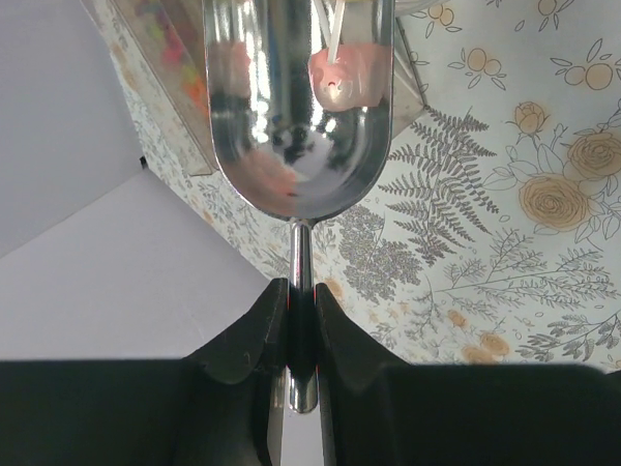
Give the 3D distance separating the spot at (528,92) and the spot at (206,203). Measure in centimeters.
approx. 56.4 centimeters

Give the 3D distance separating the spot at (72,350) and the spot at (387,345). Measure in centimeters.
approx. 51.2 centimeters

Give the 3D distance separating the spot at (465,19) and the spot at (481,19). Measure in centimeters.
approx. 1.0 centimeters

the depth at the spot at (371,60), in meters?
approx. 0.121 meters

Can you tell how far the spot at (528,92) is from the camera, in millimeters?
approx. 222 millimeters

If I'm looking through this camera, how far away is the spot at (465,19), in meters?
approx. 0.222 meters

